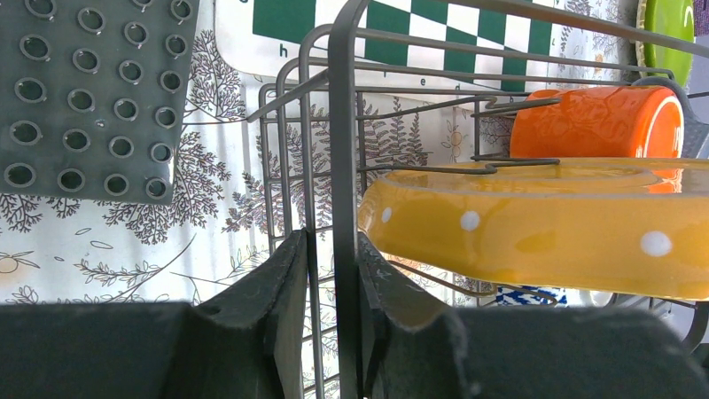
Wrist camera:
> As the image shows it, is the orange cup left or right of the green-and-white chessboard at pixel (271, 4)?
right
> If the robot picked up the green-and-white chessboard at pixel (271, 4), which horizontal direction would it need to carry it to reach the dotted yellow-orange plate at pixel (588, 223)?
right
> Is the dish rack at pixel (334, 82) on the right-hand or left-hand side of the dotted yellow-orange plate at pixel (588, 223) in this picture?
left
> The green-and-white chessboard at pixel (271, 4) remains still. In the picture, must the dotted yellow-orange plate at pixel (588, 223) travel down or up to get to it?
up
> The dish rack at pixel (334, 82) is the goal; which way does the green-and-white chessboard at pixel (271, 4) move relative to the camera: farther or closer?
closer
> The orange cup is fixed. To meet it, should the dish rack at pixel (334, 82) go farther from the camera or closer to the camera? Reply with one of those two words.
farther
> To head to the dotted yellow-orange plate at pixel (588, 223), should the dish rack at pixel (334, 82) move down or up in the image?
down
